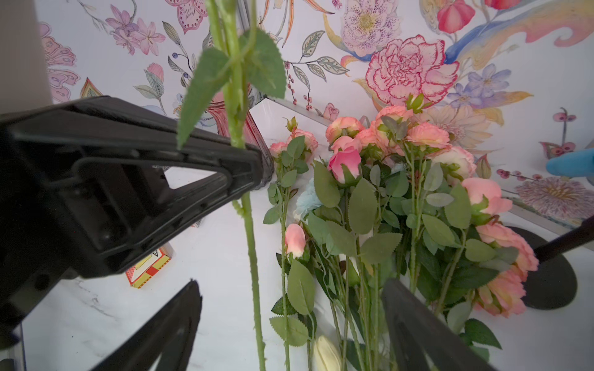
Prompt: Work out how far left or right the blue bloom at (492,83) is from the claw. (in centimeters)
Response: Right 30.5 cm.

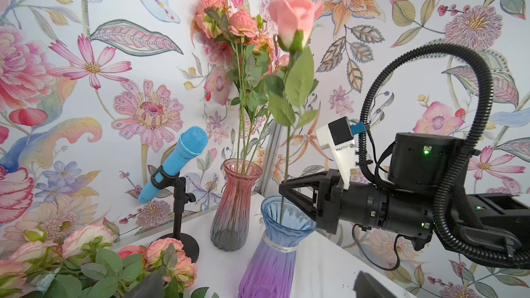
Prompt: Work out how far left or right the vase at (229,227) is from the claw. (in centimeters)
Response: Left 7.6 cm.

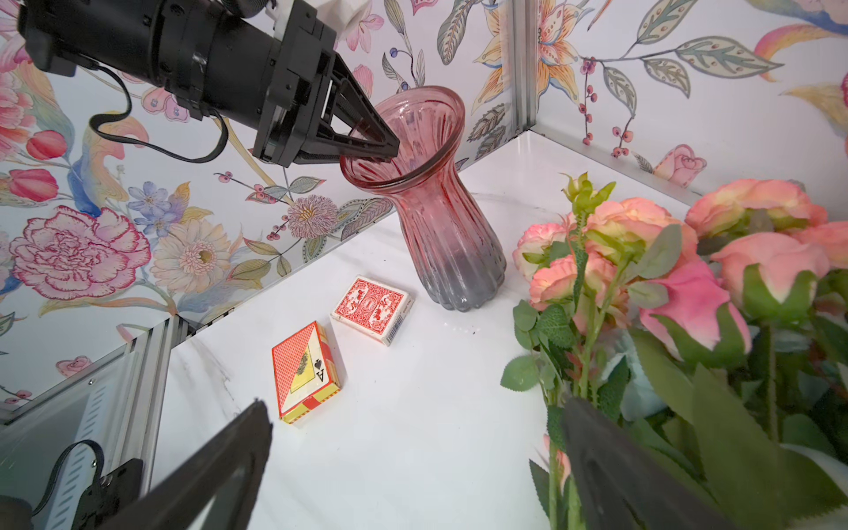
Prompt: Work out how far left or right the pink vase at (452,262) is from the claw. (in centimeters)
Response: Right 3.4 cm.

